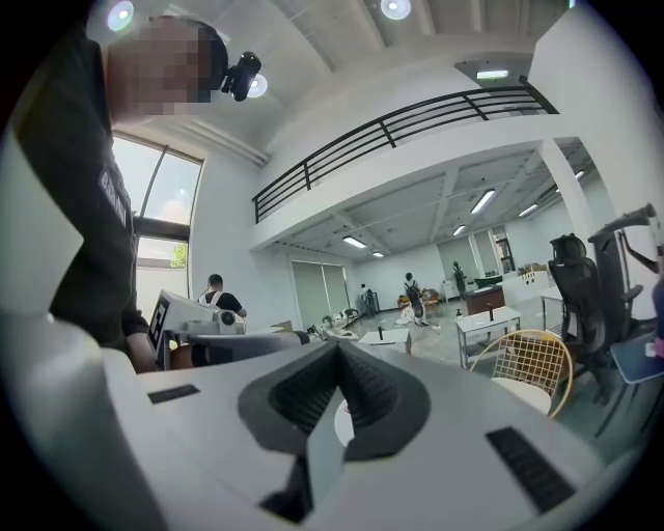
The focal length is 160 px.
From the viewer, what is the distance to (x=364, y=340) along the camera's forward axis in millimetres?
1948

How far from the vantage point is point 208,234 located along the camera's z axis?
2.412m

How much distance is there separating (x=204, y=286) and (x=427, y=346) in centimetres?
430.1

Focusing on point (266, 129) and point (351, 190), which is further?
point (266, 129)

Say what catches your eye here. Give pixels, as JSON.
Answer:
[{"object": "cushion", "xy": [525, 394]}]

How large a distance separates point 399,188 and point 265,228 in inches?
102.24

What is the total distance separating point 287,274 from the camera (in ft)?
13.074

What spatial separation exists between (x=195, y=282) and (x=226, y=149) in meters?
3.199

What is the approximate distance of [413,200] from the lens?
2874mm

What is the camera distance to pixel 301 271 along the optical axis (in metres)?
4.594

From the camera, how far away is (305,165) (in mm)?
2692

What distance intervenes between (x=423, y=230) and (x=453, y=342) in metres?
3.645

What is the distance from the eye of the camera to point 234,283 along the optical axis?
268.3 centimetres

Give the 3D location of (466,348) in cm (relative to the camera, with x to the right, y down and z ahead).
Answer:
(146.6, 97.3, 134.0)

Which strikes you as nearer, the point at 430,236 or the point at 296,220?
the point at 296,220

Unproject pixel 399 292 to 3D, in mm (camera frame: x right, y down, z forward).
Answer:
(2594, 1225, 6129)

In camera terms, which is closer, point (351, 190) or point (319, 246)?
point (351, 190)

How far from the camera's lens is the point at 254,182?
357.5 cm
